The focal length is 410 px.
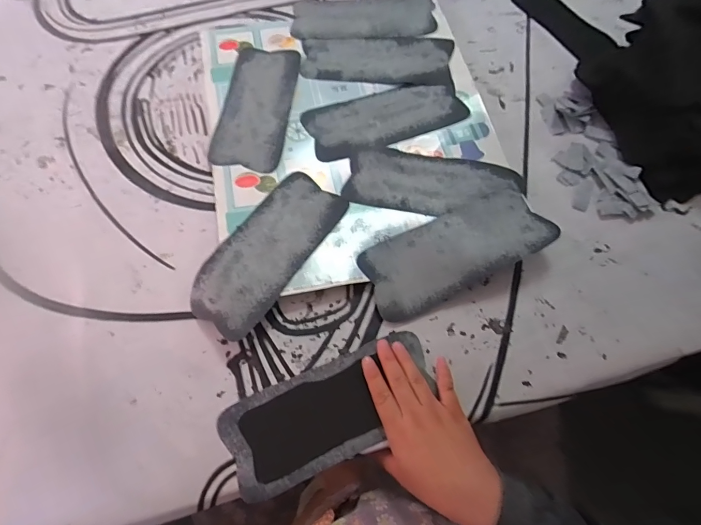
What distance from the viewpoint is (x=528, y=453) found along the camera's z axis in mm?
600

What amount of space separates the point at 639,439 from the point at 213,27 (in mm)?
1414

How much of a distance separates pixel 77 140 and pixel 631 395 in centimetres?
134.4

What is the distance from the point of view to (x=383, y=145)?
0.584 meters

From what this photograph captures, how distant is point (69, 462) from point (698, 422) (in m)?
1.262

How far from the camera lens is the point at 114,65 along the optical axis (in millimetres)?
629

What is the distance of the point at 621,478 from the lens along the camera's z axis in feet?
3.922

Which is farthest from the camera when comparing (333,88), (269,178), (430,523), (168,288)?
(333,88)

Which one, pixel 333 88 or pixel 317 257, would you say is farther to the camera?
pixel 333 88

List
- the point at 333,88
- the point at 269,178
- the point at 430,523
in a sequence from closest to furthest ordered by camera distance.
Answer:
the point at 430,523 → the point at 269,178 → the point at 333,88

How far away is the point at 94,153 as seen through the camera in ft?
1.838

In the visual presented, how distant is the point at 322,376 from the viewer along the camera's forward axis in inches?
17.76

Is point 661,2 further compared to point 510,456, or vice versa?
point 661,2

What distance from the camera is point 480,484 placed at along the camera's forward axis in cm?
36.4

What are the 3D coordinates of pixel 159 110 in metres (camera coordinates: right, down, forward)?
(-0.281, -0.224, 0.596)

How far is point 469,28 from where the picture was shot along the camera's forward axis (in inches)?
27.59

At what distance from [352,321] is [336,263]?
2.84 inches

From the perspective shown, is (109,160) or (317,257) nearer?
(317,257)

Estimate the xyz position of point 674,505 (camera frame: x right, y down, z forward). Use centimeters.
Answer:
(89.8, 67.2, 112.4)

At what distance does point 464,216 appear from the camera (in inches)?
20.20

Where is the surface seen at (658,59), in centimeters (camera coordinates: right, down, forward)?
(43.6, -28.8, 57.5)

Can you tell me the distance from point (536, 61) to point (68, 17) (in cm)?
77.6

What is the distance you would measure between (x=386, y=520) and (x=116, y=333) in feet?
1.166
